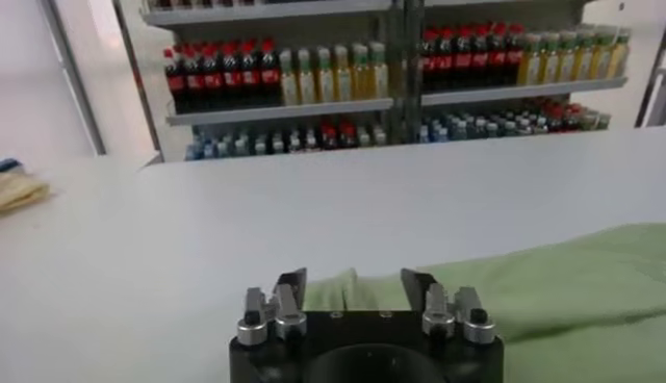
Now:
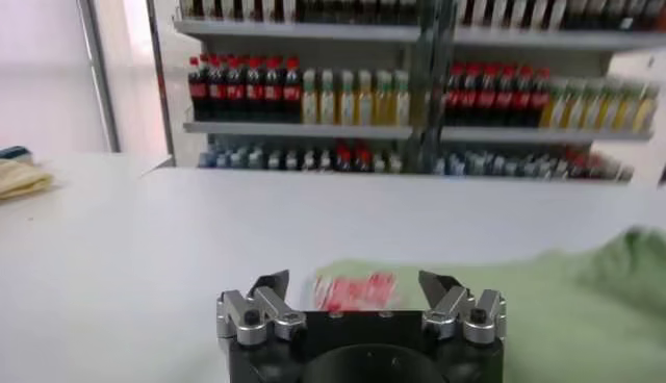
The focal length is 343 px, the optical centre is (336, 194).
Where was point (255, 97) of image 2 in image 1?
[234, 83]
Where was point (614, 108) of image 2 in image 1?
[588, 57]
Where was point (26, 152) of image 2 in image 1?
[17, 164]
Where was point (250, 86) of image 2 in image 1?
[227, 73]
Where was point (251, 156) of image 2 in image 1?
[237, 143]
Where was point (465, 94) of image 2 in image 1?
[442, 57]
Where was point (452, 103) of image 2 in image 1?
[429, 68]
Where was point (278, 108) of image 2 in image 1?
[258, 92]
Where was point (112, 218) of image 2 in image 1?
[112, 217]
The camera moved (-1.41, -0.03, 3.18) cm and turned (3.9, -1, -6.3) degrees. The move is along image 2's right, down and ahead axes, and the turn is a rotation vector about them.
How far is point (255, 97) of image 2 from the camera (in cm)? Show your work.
Match in image 1: (234, 83)
Lens distortion: small
Corrected for the turn = (234, 83) rotated by (-3.9, 1, 6.3) degrees = (254, 99)
Parallax in y = 99 - 97 = 2 px, too small to triangulate
Depth by eye ~ 125.7 cm
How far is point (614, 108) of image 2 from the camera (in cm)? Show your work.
Match in image 1: (588, 57)
Lens distortion: small
Corrected for the turn = (588, 57) rotated by (-3.9, 1, 6.3) degrees = (604, 110)
Parallax in x = 604 - 614 = -10 px
Pixels from centre = 604 - 336 = 268 px
Depth = (focal length * move right - pixels from centre * move ahead) / parallax = (343 * (-1.41) - 268 * 3.18) / (-10) = (-483.63 - 852.24) / (-10) = -1335.87 / (-10) = 133.6 cm
